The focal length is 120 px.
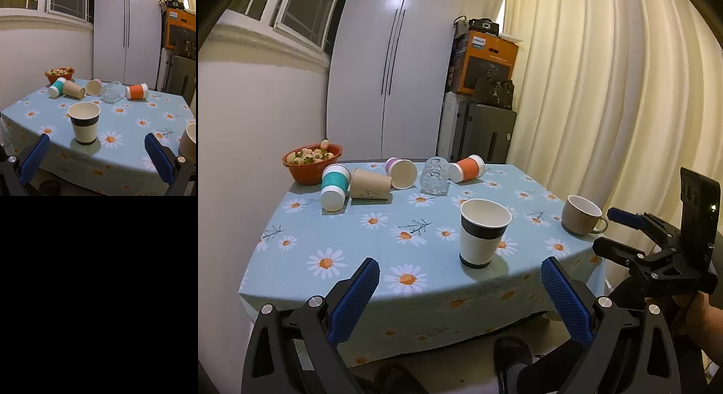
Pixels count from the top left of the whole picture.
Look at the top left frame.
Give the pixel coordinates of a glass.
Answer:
(111,91)

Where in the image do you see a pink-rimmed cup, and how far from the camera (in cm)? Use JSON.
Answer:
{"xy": [94, 87], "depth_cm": 53.2}

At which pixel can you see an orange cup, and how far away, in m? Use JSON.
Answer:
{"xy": [137, 91], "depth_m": 0.488}

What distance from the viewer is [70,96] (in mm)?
537

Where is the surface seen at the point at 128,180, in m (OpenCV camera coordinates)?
(0.078, 0.211, 0.241)

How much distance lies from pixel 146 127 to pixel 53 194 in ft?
1.770

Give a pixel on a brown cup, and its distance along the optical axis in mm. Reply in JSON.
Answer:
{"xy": [73, 91], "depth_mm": 499}

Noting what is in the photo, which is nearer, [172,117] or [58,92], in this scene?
[172,117]

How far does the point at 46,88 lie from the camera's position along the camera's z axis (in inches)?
24.73

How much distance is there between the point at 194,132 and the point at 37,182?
0.777 m

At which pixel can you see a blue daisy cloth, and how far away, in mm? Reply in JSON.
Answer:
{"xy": [136, 116], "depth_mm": 397}

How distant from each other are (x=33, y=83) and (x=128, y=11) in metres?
1.554

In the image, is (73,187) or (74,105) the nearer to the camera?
(74,105)

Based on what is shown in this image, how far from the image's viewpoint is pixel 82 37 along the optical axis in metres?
1.425

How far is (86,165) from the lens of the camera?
271mm

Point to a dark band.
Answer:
[84, 123]

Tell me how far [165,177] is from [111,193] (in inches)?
14.92

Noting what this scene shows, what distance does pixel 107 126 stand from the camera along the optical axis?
353 mm

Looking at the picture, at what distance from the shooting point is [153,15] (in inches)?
48.08

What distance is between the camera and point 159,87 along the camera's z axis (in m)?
1.493

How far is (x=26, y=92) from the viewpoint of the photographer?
811 millimetres

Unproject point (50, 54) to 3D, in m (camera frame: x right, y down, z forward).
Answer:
(-0.437, -0.409, 0.989)

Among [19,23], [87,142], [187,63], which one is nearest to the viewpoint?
[87,142]
